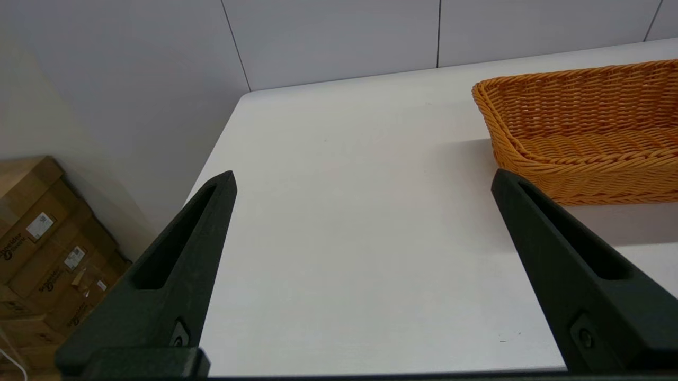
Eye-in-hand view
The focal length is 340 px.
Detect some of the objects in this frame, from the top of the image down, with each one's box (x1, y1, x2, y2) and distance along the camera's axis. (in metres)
brown wicker basket: [472, 60, 678, 205]; 0.451 m
brown cardboard box: [0, 156, 63, 237]; 0.844 m
brown cardboard box: [0, 180, 78, 284]; 0.872 m
brown cardboard box: [9, 200, 92, 298]; 0.847 m
brown cardboard box: [10, 217, 115, 311]; 1.055 m
brown cardboard box: [72, 251, 130, 306]; 1.061 m
brown cardboard box: [44, 287, 93, 337]; 0.973 m
brown cardboard box: [0, 315, 65, 348]; 0.917 m
brown cardboard box: [17, 345, 59, 370]; 1.010 m

